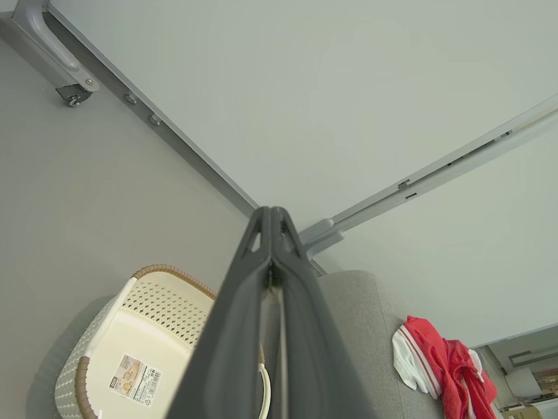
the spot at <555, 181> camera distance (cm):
80.9
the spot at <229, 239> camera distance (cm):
84.6
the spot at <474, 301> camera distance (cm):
114.5
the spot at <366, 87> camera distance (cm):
68.3
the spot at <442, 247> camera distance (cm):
98.2
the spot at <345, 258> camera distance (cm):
104.1
